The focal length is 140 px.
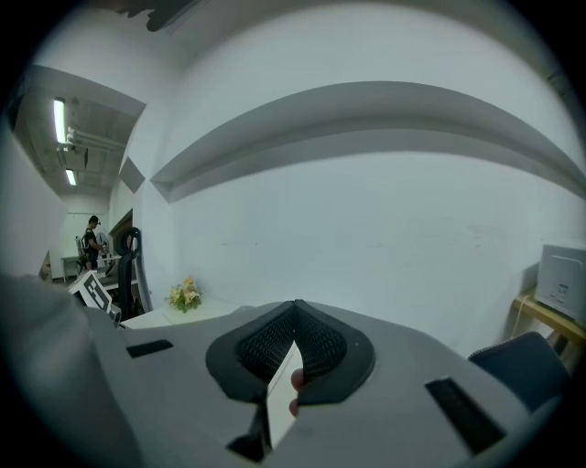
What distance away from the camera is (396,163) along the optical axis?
356 millimetres

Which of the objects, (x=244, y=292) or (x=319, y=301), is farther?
(x=244, y=292)

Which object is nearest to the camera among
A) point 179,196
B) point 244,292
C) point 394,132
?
point 394,132

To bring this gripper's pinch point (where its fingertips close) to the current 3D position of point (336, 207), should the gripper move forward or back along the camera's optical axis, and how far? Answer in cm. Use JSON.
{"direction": "forward", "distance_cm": 31.9}

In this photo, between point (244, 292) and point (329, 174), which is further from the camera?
point (244, 292)

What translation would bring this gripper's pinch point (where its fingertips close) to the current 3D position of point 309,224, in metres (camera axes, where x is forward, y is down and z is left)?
(0.348, -0.081, -0.058)

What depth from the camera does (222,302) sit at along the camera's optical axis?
0.592 m

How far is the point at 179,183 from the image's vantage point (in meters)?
0.709

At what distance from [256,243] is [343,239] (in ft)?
1.044

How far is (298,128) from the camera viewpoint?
452 millimetres

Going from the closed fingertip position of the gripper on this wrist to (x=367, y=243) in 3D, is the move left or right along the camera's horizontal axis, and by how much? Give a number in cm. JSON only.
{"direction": "right", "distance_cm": 23.3}

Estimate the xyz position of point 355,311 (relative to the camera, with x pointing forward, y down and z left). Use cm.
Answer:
(41.0, 26.6, -20.8)

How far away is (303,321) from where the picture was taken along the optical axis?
9.2 cm

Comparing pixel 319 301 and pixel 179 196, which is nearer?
pixel 319 301

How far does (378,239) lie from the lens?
1.267 feet

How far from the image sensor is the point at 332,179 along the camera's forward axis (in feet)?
1.395

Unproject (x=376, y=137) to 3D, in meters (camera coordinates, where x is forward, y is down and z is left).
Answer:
(0.371, -0.322, -0.277)

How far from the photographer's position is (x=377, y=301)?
387 mm

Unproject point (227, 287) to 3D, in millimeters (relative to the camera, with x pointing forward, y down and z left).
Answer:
(585, 256, 312)

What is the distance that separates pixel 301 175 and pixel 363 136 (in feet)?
0.838

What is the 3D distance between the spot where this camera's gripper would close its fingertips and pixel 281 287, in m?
0.418

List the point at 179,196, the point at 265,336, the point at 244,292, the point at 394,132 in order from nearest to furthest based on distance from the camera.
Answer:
the point at 265,336 → the point at 394,132 → the point at 244,292 → the point at 179,196

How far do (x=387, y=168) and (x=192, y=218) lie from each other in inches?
35.74

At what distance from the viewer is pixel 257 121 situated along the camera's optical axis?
1.290 feet

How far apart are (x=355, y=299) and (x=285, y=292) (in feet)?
0.821

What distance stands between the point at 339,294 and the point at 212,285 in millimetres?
599

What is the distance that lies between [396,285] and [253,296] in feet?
1.766
